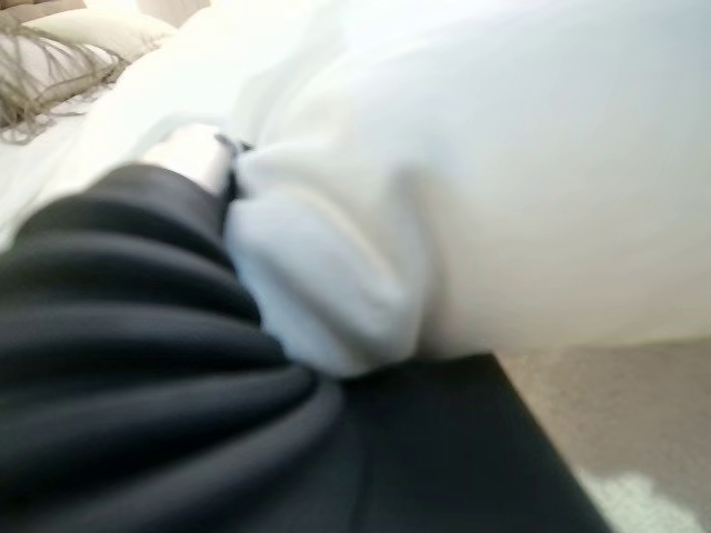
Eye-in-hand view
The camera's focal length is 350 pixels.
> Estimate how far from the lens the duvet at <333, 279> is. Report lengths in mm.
Close to 74 millimeters.
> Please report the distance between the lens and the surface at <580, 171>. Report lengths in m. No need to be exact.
Maybe 0.08 meters.
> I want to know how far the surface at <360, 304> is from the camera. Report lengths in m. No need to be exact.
It's about 0.07 meters away.
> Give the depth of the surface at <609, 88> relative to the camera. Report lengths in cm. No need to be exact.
The depth is 8 centimeters.
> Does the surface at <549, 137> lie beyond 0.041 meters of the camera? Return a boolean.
true
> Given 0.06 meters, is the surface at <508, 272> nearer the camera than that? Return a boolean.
false
